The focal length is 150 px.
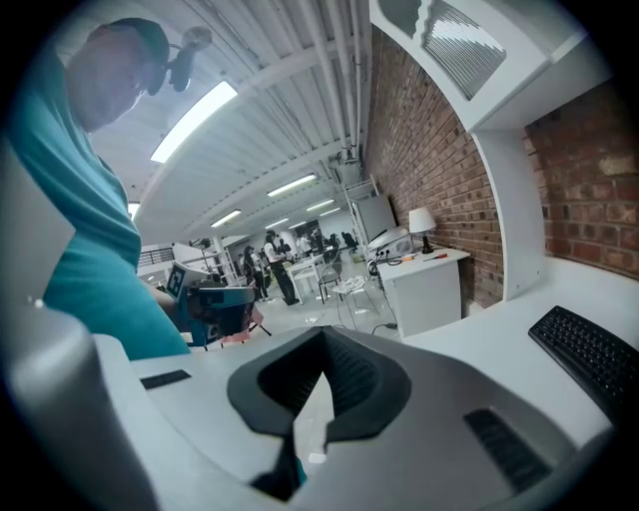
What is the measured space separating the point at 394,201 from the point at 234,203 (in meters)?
3.53

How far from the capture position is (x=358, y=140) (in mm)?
1988

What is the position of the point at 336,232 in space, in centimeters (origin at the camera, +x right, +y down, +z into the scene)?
(42.1, -65.5, 426.6)

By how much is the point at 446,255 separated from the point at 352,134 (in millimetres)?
2076

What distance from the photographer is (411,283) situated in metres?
0.86

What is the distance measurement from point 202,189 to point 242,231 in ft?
6.96

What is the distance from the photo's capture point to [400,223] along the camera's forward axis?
2093 mm

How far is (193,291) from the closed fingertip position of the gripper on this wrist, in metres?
0.23

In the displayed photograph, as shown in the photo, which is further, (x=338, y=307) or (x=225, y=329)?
(x=338, y=307)

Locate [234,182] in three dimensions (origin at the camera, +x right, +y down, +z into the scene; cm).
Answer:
(-190.1, -157.2, 279.8)

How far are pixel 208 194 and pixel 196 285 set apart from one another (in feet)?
12.26

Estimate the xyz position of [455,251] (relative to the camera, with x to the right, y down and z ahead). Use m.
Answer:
(0.937, -0.027, 0.855)

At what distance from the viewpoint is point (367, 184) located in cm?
265.5

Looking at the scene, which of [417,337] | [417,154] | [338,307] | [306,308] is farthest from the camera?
[306,308]

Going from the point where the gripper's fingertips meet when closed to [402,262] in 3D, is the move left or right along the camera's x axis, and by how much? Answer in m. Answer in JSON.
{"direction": "right", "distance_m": 0.612}

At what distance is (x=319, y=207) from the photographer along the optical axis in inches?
161.67

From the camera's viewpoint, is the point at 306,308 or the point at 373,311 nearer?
the point at 373,311

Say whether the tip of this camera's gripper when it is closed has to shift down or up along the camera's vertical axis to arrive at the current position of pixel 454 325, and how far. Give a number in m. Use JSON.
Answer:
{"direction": "down", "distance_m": 0.145}

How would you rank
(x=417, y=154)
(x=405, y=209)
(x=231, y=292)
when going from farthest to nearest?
(x=405, y=209) → (x=417, y=154) → (x=231, y=292)

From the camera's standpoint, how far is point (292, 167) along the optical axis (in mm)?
2825

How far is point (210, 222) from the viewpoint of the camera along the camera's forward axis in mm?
3787

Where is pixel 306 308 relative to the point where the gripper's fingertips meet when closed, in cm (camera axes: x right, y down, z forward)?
(-28.9, 93.3, 253.9)

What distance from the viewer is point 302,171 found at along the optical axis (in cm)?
315.3

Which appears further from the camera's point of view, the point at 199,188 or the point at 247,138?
the point at 199,188

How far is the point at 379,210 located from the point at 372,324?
163.0cm

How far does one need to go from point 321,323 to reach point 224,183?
3.27 meters

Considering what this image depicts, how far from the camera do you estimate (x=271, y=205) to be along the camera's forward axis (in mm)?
4237
